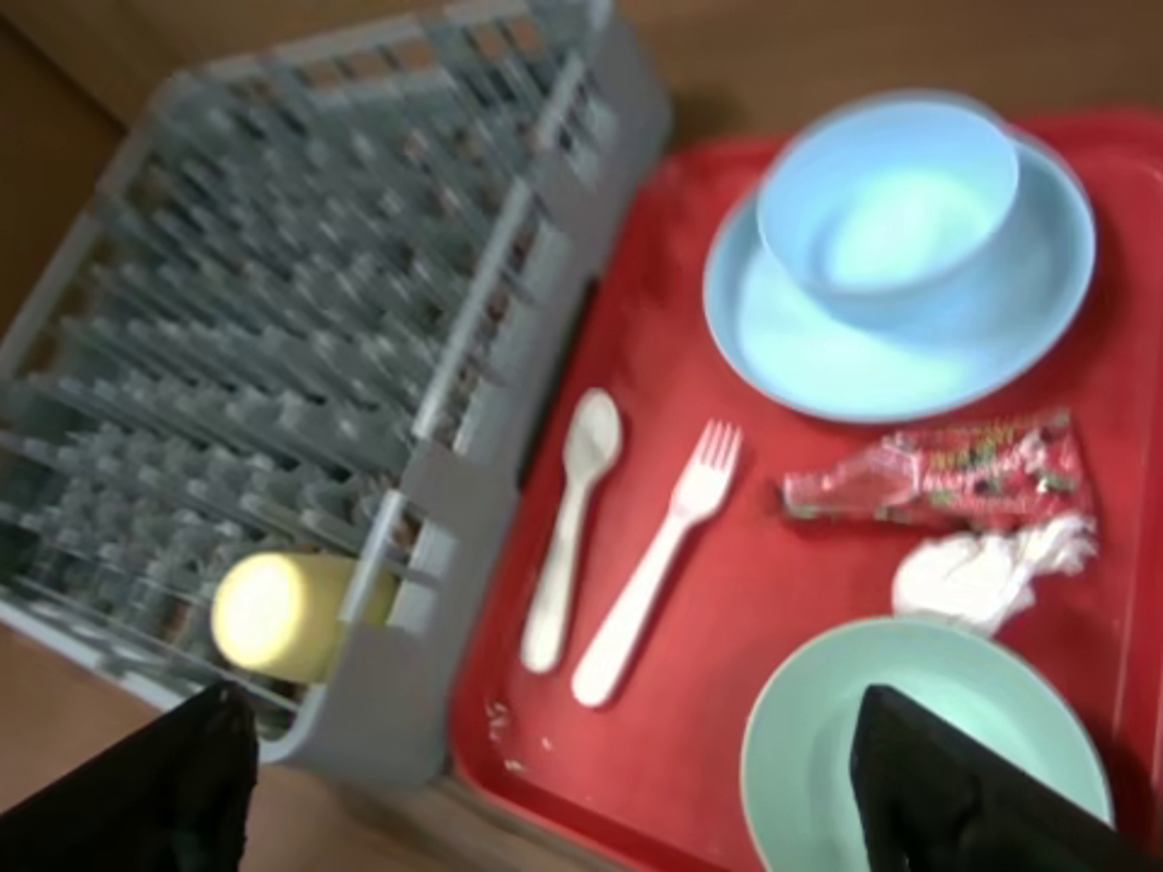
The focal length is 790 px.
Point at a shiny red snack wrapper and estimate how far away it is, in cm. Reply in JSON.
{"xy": [982, 475], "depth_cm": 35.0}
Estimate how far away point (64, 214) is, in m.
0.86
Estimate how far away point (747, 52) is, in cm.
54.9
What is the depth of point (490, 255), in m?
0.42
